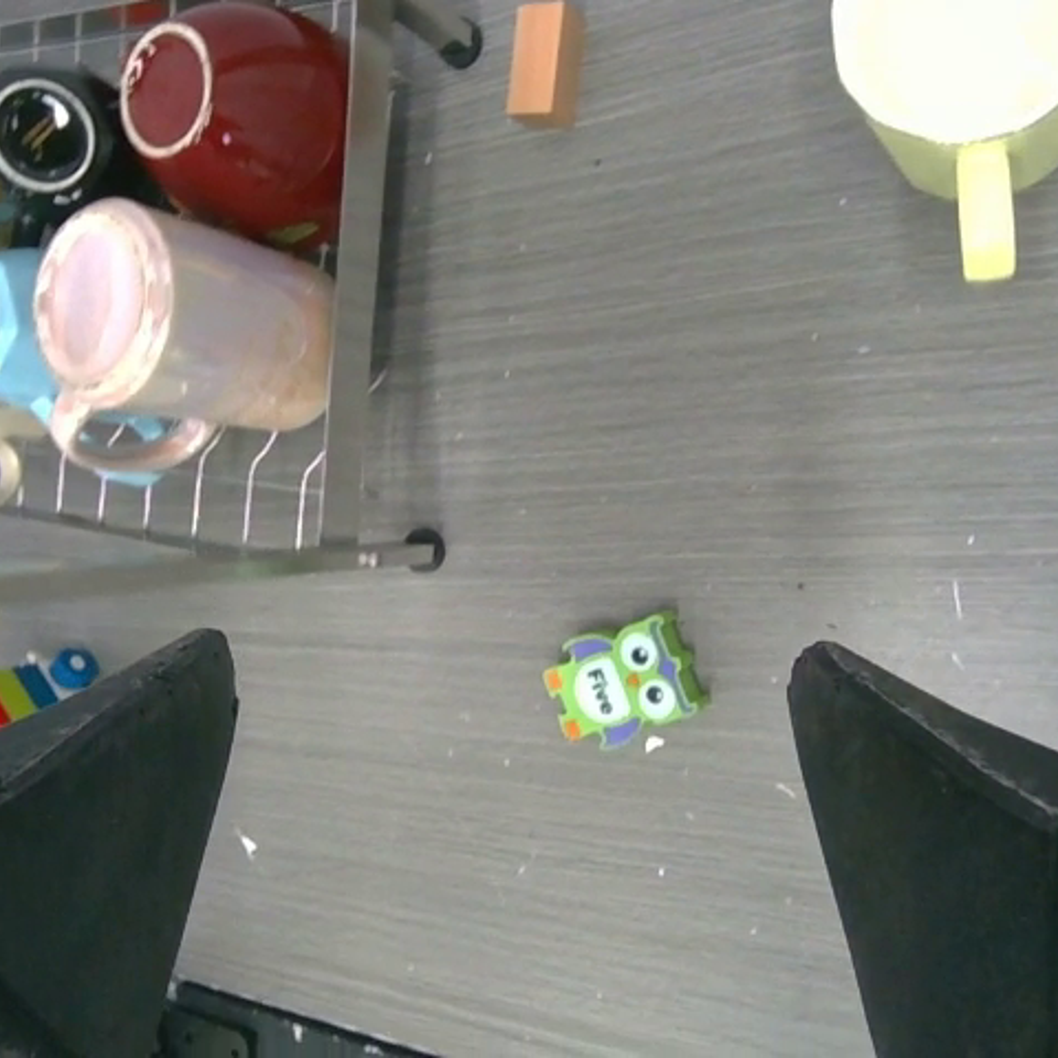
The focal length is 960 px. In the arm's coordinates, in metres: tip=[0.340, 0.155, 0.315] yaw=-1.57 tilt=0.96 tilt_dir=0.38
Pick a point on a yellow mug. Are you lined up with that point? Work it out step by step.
Yellow mug: at (970, 76)
Going straight down, the gripper lands at: (841, 579)
Gap right in the image ≈ 0.058 m
Gap up in the image ≈ 0.156 m
Image right, in the arm's axes = (cos(yaw), sin(yaw)) = (cos(-1.57), sin(-1.57)) = (0.001, -1.000)
Image up, in the arm's axes = (-sin(yaw), cos(yaw)) = (1.000, 0.001)
Move = gap right × image right + gap up × image up = 0.058 × (0.001, -1.000) + 0.156 × (1.000, 0.001) = (0.156, -0.058) m
Target = tip + move = (0.340, 0.155) + (0.156, -0.058) = (0.496, 0.097) m
Distance to move = √(0.156² + (-0.058)²) = 0.166 m
Lined up (within 0.02 m)? 0.166 ≥ 0.02, so no
